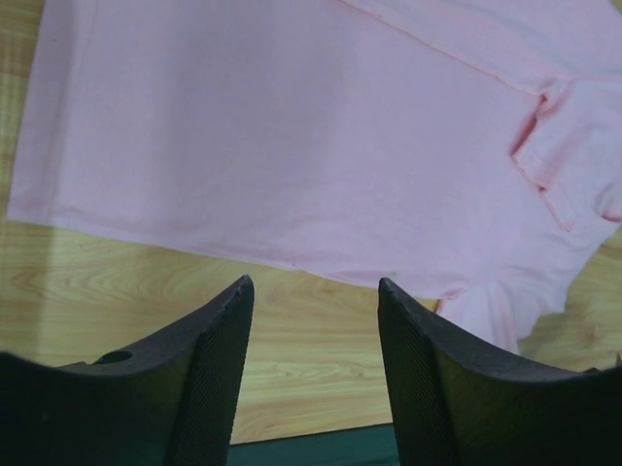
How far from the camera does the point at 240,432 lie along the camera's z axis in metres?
0.370

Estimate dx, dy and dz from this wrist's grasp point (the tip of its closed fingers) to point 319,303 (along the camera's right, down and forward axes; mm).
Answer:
(3, 43, 205)

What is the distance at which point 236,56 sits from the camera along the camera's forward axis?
0.844 feet

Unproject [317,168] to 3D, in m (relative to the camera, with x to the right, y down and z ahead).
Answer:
(0.000, -0.055, 0.308)

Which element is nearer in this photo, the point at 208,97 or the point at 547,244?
the point at 208,97

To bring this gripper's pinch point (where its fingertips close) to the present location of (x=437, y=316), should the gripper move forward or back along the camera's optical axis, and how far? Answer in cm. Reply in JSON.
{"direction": "back", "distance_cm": 4.7}

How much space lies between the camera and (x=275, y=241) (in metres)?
0.315

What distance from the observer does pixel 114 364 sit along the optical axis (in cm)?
6.8

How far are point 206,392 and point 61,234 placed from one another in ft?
0.727

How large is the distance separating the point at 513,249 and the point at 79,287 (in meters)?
0.430

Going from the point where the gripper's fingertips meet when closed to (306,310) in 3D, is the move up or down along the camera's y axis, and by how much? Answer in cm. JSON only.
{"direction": "down", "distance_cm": 4.8}

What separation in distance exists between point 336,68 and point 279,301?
7.79 inches

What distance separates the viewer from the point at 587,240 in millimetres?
479

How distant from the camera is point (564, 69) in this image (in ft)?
1.224

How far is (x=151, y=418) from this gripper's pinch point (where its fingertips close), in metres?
0.093

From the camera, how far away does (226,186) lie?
0.284 metres

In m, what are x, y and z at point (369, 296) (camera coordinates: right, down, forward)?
(0.051, 0.060, 0.375)

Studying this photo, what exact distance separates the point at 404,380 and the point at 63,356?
279 millimetres

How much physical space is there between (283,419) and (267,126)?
28.9cm

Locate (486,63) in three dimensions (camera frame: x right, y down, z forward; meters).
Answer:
(0.151, -0.155, 0.337)

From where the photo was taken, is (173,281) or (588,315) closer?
(173,281)

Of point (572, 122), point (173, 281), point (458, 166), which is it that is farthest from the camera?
point (572, 122)

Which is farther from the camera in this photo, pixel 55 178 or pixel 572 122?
pixel 572 122

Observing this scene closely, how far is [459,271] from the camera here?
41.3 cm

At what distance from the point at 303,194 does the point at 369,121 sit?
0.081 metres

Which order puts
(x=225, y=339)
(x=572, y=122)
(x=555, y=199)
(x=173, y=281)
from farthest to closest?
1. (x=555, y=199)
2. (x=572, y=122)
3. (x=173, y=281)
4. (x=225, y=339)

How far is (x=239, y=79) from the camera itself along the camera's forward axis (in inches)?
10.34
